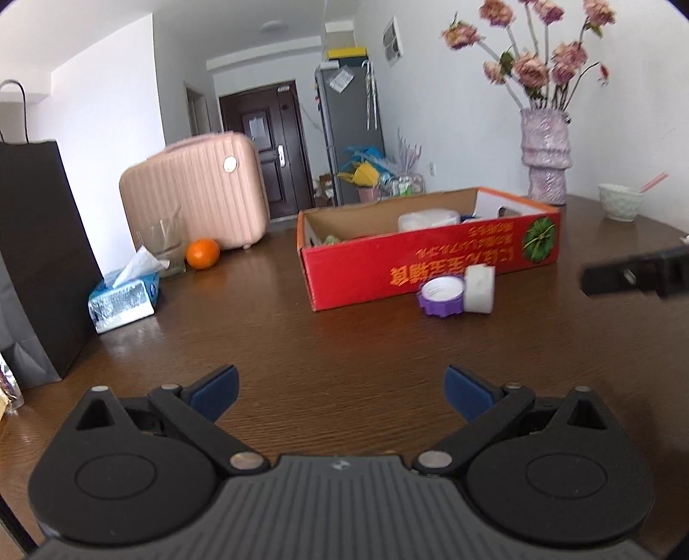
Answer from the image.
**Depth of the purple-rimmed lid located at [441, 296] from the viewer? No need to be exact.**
It's about 29 centimeters away.

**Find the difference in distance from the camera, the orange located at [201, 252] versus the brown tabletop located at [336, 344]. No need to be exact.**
Estimated 26 centimeters.

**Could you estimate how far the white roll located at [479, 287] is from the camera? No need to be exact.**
Close to 27 centimeters.

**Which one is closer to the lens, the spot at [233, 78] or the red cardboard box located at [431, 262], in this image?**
The red cardboard box located at [431, 262], I think.

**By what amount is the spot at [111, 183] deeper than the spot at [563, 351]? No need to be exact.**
About 208 centimeters.

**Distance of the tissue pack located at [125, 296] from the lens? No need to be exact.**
38 centimeters or so.

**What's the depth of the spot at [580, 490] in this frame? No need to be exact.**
The depth is 4 centimeters.

